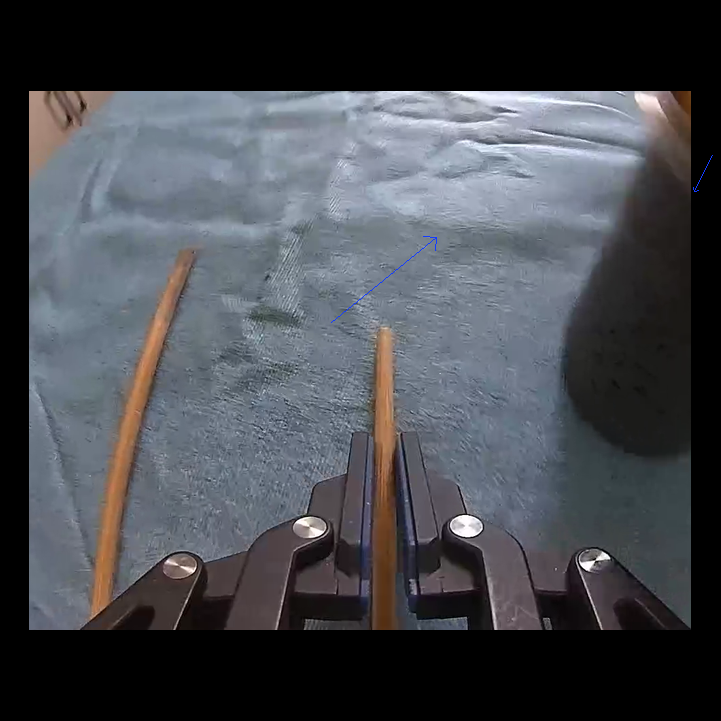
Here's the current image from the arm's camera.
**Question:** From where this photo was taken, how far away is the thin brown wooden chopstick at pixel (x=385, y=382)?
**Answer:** 14.0 centimetres

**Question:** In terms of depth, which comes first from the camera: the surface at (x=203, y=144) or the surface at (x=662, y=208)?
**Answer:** the surface at (x=662, y=208)

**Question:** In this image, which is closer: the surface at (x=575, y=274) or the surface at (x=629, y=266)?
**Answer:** the surface at (x=629, y=266)

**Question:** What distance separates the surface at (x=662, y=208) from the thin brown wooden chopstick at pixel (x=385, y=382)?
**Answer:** 10.0 centimetres

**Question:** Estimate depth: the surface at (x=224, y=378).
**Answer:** 15.3 centimetres

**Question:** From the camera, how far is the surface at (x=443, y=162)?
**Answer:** 18.9 centimetres

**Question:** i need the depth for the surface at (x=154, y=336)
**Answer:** 16.5 centimetres

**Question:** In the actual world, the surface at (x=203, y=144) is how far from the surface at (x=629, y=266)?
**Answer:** 25.1 centimetres

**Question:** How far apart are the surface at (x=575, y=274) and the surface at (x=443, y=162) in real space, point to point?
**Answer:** 8.8 centimetres

